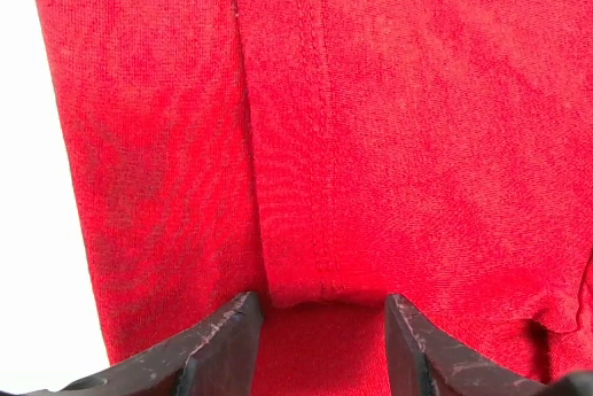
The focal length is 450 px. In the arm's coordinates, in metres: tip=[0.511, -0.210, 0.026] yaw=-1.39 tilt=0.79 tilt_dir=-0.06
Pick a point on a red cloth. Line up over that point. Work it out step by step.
Red cloth: at (480, 145)
Where the gripper would land: (318, 301)
Gap right in the picture: about 0.055 m
Gap up in the picture: about 0.053 m
Picture right, in the arm's axes = (cos(yaw), sin(yaw)) = (cos(-1.39), sin(-1.39)) = (0.180, -0.984)
Picture up, in the arm's axes = (-sin(yaw), cos(yaw)) = (0.984, 0.180)
Move = gap right * picture right + gap up * picture up = 0.055 * (0.180, -0.984) + 0.053 * (0.984, 0.180) = (0.062, -0.045) m
Target = tip + move = (0.511, -0.210) + (0.062, -0.045) = (0.573, -0.255) m
Length of the move = sqrt(0.062^2 + (-0.045)^2) = 0.077 m
Lined up before the move (within 0.02 m)? 0.077 >= 0.02, so no
